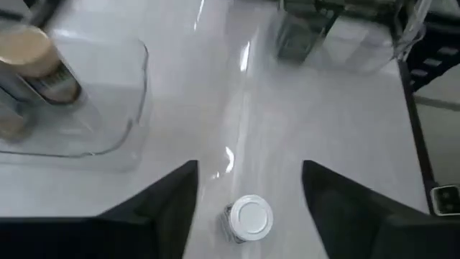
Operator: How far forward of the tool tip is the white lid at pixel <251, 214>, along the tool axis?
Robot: ~10.1 cm
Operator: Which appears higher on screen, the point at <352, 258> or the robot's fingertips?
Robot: the robot's fingertips
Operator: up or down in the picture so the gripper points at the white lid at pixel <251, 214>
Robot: down
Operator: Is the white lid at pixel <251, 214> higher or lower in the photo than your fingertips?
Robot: lower
